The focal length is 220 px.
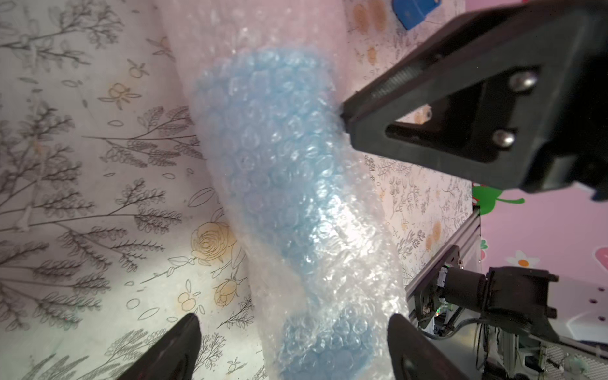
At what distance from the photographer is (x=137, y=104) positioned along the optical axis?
127mm

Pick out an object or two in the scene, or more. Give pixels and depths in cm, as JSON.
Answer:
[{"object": "bubble wrap", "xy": [357, 265], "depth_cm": 11.3}, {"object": "light blue goblet", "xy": [271, 157], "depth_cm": 10.0}]

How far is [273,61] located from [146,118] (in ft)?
0.29

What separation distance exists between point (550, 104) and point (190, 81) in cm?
14.1

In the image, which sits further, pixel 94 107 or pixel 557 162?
pixel 94 107

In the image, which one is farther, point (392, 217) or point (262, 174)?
point (392, 217)

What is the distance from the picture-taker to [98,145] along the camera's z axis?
0.12 metres

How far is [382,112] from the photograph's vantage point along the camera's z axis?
95mm

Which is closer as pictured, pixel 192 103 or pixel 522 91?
pixel 522 91

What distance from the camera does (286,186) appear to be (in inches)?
4.00

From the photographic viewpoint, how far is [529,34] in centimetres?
7.3

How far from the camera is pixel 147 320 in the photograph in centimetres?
13.0

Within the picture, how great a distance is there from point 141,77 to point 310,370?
0.596ft

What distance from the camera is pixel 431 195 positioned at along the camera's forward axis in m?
0.41

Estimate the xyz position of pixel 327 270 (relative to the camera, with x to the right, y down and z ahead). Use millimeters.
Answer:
(11, 38, 109)

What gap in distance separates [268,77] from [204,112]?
34 millimetres

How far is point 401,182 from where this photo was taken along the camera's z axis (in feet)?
1.09

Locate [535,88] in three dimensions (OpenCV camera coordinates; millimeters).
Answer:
(80, -33, 79)
